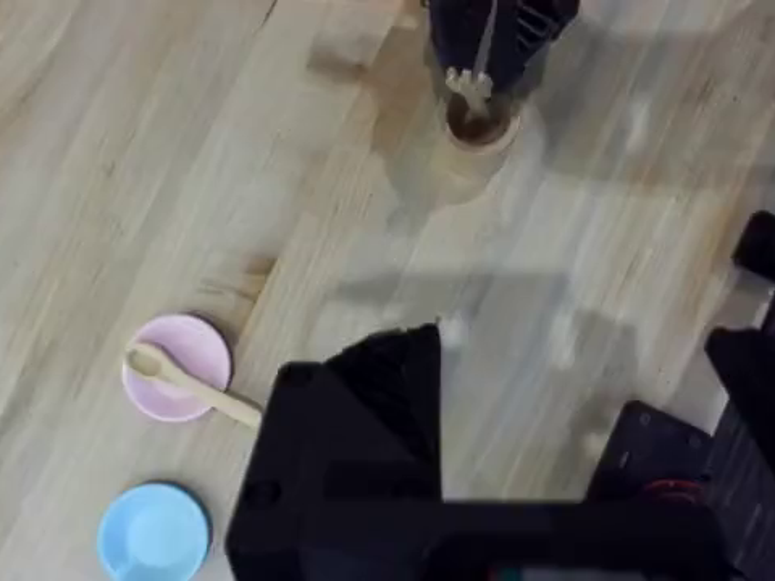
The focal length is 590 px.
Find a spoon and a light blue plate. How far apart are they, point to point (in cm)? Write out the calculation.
Spoon: at (149, 362), depth ~ 43.0 cm
Light blue plate: at (152, 531), depth ~ 43.3 cm
Gap in the image plane ~ 12.5 cm
Depth gap = 43.3 - 43.0 = 0.3 cm
Distance = sqrt(gap in the image plane**2 + depth gap**2) = sqrt(12.5**2 + 0.3**2) = 12.5 cm
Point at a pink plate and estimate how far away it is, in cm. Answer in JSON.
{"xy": [181, 333], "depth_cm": 43.8}
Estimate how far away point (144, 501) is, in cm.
43.2
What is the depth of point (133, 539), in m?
0.433
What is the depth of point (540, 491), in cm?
44.5
